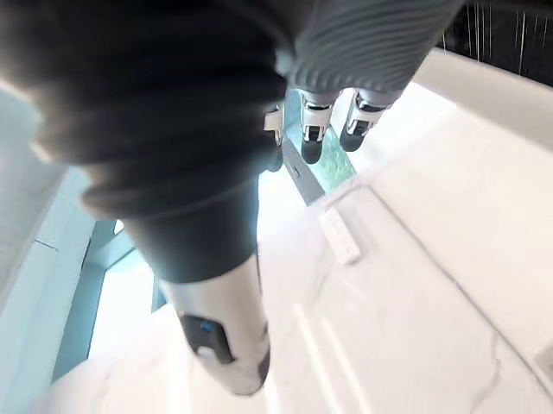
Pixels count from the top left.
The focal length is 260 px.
Between point <358, 86> and point <356, 371>, which is nearer the lens? point <358, 86>
Give me the range from the camera to point <202, 317>. around 6.8cm
need distance point <531, 272> to point <358, 86> around 55.6cm
distance camera point <531, 272> around 43.6cm
